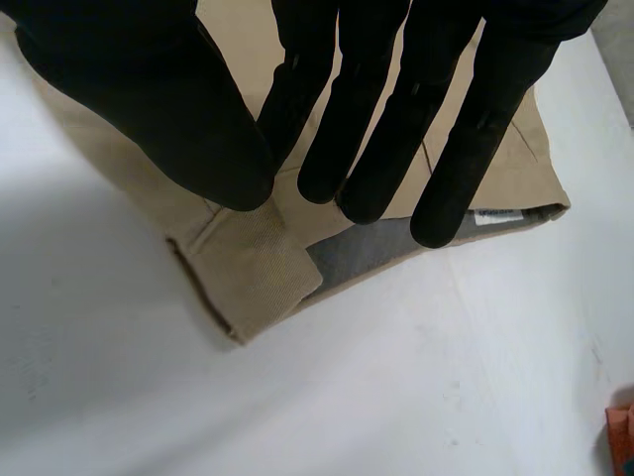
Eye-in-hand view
Q: between the small white label at column 492, row 215 and the spot at pixel column 36, row 382 which is further from camera
Answer in a sentence.
A: The small white label at column 492, row 215 is the farther one.
Q: between the spot at pixel column 96, row 405 and the spot at pixel column 302, row 336 which is further from camera
Answer in a sentence.
A: The spot at pixel column 302, row 336 is the farther one.
Q: between the spot at pixel column 223, row 279 and the spot at pixel column 506, row 207 which is further from camera
Answer in a sentence.
A: The spot at pixel column 506, row 207 is the farther one.
Q: How far is the spot at pixel column 120, row 238 from where the picture was taken? Tell me briefly.
A: Roughly 163 millimeters from the viewpoint.
Q: Could you estimate how far the spot at pixel column 166, row 437 is from the camera? Answer in a sentence.
A: It's 152 millimeters away.
Q: distance from the small white label at column 492, row 215 to the spot at pixel column 36, row 382? Answer in a sentence.
A: It's about 306 millimeters.
